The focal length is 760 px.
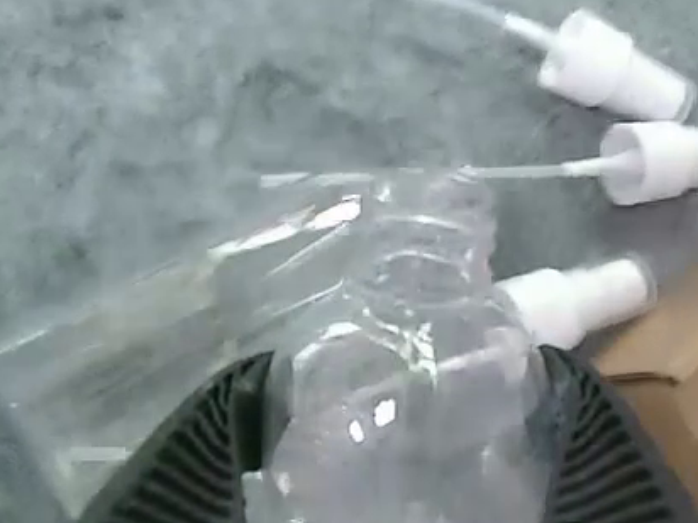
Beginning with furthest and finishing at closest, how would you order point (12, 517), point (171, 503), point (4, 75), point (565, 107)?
1. point (565, 107)
2. point (4, 75)
3. point (12, 517)
4. point (171, 503)

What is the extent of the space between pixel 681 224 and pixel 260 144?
120mm

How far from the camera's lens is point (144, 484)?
0.095 m

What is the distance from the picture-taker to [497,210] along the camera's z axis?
20.2 cm

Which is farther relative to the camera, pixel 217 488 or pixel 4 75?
pixel 4 75

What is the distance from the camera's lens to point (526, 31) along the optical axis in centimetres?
21.7

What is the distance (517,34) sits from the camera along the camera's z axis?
21.6 centimetres

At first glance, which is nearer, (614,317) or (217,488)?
(217,488)

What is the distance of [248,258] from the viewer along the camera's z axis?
0.185 meters

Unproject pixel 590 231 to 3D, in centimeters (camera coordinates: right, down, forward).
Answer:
(6.7, -0.8, 20.6)

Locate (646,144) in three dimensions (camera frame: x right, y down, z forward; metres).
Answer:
(0.079, -0.031, 0.195)

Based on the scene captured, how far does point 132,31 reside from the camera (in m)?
0.198

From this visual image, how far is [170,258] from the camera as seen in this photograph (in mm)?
187

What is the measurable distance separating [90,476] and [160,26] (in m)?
0.109

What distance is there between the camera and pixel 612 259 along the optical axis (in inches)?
8.06

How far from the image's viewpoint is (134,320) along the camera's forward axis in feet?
0.600

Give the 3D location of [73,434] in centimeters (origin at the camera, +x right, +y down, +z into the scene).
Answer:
(-5.9, 3.8, 17.6)

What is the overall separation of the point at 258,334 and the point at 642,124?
116mm

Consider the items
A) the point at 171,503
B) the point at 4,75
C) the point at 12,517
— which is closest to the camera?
the point at 171,503

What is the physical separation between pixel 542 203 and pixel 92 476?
0.129 metres

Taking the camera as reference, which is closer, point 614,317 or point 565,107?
point 614,317

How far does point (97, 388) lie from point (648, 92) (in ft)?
0.524

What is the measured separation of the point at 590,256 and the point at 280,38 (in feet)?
0.334
